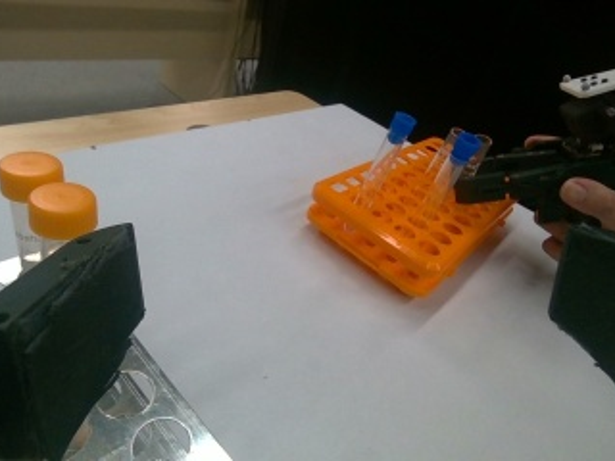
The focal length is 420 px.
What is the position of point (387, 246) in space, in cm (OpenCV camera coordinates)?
(6.0, 1.2, 31.6)

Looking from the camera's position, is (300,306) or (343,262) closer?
(300,306)

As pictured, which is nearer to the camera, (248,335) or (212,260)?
(248,335)

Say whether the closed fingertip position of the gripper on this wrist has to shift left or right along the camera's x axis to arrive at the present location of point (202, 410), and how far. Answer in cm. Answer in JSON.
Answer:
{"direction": "left", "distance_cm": 6.5}

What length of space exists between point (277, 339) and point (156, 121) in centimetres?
35.4

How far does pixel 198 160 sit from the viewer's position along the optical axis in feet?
1.397

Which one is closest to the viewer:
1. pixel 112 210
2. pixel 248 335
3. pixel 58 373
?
pixel 58 373

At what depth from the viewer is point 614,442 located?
0.278 m

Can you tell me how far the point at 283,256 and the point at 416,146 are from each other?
0.743 feet

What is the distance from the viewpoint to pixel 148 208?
13.62 inches

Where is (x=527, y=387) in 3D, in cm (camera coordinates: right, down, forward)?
(15.7, 11.2, 29.8)

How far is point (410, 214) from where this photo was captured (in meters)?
0.351

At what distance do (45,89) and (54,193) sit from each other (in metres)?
2.102

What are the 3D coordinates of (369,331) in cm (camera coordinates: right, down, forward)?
(4.5, 7.3, 30.2)

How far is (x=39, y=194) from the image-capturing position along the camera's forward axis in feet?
0.448

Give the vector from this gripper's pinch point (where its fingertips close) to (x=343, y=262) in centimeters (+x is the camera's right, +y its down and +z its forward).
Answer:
(2.2, 2.5, 24.4)

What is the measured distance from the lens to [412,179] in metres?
0.409

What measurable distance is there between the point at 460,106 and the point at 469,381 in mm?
997

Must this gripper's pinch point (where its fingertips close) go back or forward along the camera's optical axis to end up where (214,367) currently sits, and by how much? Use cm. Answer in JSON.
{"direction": "forward", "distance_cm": 13.4}

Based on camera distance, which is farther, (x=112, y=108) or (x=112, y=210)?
(x=112, y=108)

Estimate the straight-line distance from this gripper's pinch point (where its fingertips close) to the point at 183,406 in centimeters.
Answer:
9.1

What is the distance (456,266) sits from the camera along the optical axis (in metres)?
0.356

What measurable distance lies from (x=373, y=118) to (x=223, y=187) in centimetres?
105.7

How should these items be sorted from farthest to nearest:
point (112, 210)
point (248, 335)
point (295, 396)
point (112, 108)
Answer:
point (112, 108) > point (112, 210) > point (248, 335) > point (295, 396)

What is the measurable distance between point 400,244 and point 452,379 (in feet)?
0.326

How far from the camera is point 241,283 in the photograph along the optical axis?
0.306m

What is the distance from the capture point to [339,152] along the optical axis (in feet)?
1.717
